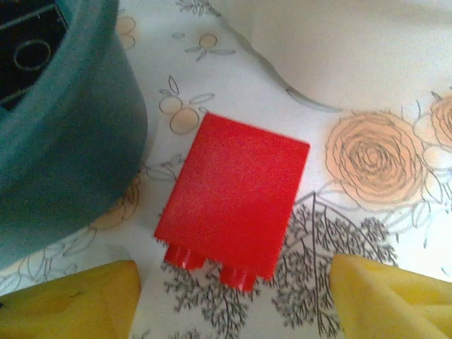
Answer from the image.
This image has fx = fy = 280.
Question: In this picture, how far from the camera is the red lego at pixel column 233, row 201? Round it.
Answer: The depth is 7 cm.

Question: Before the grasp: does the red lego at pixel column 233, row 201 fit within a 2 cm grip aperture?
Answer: nope

